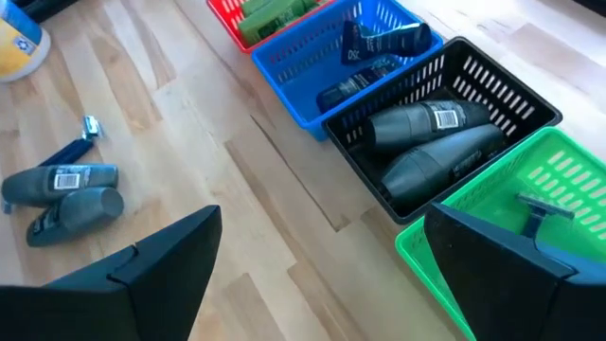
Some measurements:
1. Of point (424, 121) and point (312, 23), which one is farther from the camera?
point (312, 23)
2. distance the dark stick at (535, 213) and point (576, 97)
13.6 centimetres
3. What distance separates point (420, 163) from the camera?
24.8 centimetres
4. Camera distance of the dark stick at (535, 213)?
24.8 centimetres
5. What is the distance between the camera and point (584, 106)?
28.7 centimetres
